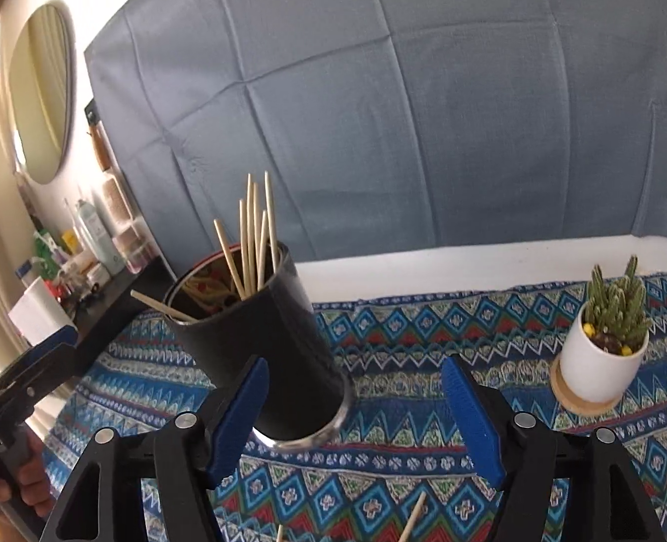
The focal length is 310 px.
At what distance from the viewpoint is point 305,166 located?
416 millimetres

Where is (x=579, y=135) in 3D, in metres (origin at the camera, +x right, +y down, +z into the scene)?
(0.308, -0.179, 0.266)

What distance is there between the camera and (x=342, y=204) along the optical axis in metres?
0.438

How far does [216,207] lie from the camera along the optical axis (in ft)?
1.659

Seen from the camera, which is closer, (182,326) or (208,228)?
(182,326)

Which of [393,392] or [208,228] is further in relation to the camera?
[208,228]

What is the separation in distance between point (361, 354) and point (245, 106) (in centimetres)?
36.8

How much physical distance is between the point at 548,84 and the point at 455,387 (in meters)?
0.376

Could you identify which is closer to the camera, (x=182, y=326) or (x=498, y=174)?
(x=182, y=326)

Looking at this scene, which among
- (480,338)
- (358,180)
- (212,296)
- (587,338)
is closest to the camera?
(587,338)

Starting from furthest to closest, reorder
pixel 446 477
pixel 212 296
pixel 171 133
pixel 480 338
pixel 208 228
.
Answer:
pixel 208 228 > pixel 171 133 > pixel 480 338 > pixel 212 296 > pixel 446 477

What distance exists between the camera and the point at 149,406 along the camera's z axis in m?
0.340

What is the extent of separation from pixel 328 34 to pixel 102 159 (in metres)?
0.541

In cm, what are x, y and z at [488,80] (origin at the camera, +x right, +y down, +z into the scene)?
(17.8, -22.9, 27.5)

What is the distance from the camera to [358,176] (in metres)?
0.404

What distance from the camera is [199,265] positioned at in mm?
247

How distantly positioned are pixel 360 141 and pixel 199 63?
0.284m

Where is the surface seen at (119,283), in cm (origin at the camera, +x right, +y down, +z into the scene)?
(-50.8, 2.3, 59.7)

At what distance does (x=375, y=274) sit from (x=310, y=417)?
26.5 centimetres

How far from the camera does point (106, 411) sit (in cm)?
34.6

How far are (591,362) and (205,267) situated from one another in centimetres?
32.3

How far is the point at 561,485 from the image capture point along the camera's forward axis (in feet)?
0.452

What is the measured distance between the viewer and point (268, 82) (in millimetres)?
354
